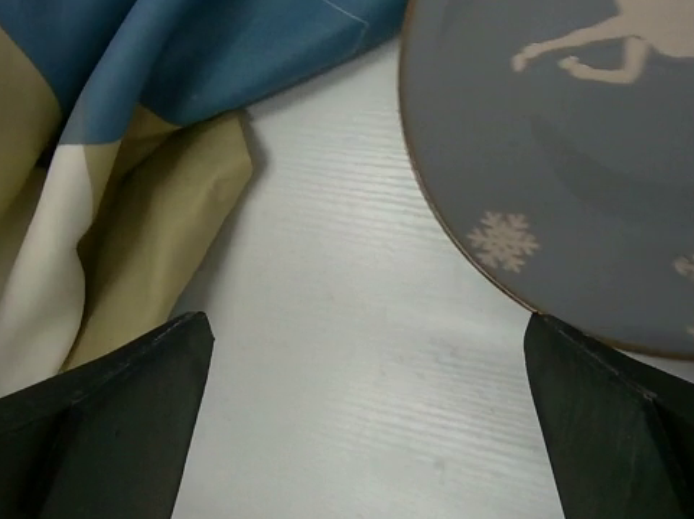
Prompt: distance from the surface at (385, 23) to the surface at (339, 116) (mm)? No need to be exact. Digits only.
Response: 46

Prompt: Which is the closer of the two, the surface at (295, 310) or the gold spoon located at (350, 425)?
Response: no gold spoon visible

